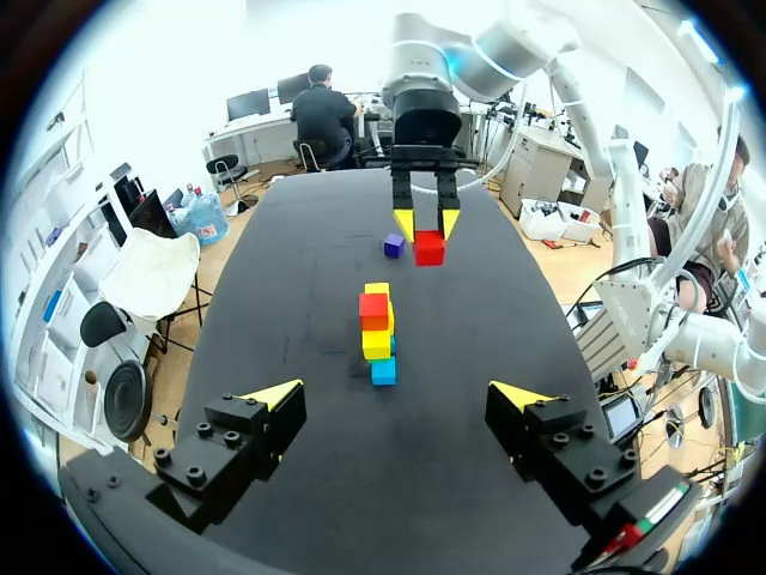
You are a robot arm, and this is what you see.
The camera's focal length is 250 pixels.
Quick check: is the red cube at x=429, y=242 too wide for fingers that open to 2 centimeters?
yes

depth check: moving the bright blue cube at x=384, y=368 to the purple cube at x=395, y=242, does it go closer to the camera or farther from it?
farther

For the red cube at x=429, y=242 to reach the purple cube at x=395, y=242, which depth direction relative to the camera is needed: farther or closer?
farther

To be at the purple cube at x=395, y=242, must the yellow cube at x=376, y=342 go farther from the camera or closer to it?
farther

